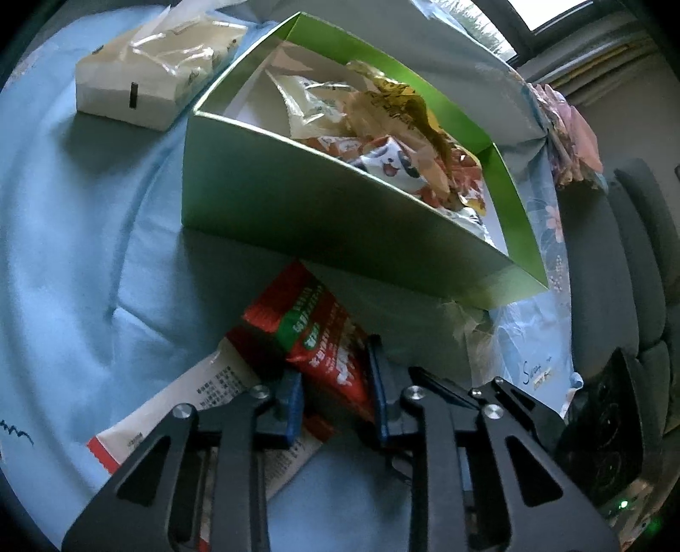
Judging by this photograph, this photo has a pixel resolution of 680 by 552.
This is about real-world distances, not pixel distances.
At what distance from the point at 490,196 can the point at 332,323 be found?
0.818 feet

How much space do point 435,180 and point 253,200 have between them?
5.35 inches

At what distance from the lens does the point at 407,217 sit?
0.338ft

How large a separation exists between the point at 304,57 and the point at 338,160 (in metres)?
0.196

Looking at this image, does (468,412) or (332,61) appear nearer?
(468,412)

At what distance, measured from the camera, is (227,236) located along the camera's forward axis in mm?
121

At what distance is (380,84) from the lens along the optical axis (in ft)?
0.412

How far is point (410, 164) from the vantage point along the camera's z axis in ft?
0.370

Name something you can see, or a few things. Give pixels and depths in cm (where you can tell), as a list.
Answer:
- green box (322, 212): 10.3 cm
- red snack packet (322, 339): 9.7 cm
- blue cloth (85, 212)

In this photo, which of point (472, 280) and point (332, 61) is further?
point (332, 61)

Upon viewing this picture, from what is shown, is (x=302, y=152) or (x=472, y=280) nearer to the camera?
(x=302, y=152)

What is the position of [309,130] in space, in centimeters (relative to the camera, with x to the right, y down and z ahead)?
(-2.1, -9.8, 15.3)

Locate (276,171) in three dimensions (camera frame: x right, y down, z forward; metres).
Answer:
(-0.022, -0.036, 0.081)

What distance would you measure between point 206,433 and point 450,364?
0.169 m

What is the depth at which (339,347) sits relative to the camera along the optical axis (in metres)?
0.100

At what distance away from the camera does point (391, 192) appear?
9.0cm

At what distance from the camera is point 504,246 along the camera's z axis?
0.225 metres

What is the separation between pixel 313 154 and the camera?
7.5cm
